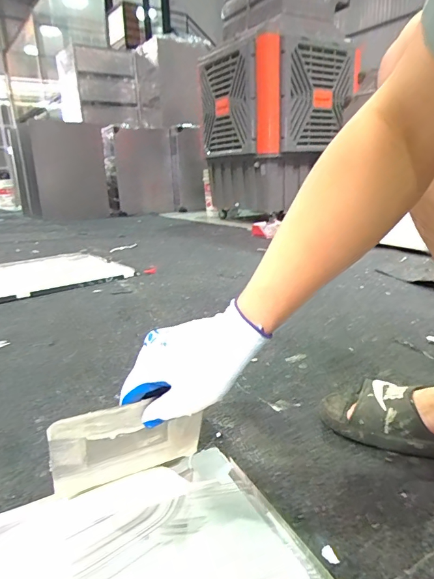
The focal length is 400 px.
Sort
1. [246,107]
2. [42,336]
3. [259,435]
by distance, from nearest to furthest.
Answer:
[259,435]
[42,336]
[246,107]

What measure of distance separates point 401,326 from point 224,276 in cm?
60.3

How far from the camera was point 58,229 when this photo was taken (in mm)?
2294

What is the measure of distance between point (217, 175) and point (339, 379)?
200.3 centimetres

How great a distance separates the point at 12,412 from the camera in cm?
60.4

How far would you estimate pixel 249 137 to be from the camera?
7.332 feet

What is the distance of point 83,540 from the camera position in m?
0.39

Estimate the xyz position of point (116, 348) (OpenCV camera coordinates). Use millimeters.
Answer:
(-205, 120, 816)

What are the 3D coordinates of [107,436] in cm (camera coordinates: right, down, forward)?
(-11.0, 14.7, 40.2)

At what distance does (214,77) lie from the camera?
88.09 inches

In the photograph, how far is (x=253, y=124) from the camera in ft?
7.31

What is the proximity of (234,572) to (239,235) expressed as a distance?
1791 mm

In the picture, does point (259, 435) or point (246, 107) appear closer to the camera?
point (259, 435)

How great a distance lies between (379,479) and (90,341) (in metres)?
0.60

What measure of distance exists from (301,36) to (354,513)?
7.425 ft

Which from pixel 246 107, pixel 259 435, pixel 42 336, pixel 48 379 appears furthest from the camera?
pixel 246 107

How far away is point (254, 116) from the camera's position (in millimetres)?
2214

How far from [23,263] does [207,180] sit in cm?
152.9

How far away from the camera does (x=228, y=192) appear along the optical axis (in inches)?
101.94

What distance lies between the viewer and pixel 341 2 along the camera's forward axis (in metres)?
2.13

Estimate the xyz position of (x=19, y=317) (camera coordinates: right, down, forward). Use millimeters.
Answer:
(-486, 70, 986)

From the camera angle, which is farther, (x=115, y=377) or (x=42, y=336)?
(x=42, y=336)
